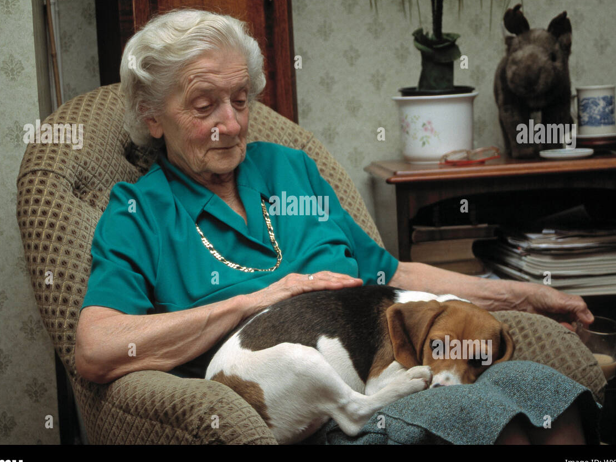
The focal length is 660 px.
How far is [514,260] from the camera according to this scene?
2054 millimetres

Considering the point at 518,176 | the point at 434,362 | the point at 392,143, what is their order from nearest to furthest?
the point at 434,362, the point at 518,176, the point at 392,143

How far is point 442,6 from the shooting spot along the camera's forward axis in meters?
2.04

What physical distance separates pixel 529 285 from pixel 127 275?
880 millimetres

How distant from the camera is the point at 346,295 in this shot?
3.99 ft

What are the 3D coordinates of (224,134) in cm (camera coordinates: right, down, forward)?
(-17, -20, 136)

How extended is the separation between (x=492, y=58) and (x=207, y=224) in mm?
1451

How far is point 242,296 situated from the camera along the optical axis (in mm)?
1234

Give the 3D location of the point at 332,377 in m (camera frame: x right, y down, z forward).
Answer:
(0.04, 0.23, 1.03)

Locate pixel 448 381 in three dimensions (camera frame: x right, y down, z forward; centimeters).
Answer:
(23, 25, 109)

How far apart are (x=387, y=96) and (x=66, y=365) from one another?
1.52 m

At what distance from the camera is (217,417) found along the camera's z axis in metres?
0.94

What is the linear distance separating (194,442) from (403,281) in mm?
737

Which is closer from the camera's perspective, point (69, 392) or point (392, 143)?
point (69, 392)

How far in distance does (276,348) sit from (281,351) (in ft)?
0.04

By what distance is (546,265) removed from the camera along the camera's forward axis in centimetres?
195

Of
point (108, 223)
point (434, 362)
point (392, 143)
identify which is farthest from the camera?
point (392, 143)

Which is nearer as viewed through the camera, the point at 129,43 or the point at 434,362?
the point at 434,362

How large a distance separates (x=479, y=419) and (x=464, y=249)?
121 cm

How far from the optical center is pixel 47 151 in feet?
4.70

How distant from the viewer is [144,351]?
3.82 ft

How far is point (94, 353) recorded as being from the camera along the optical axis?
44.7 inches

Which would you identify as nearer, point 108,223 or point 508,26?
point 108,223
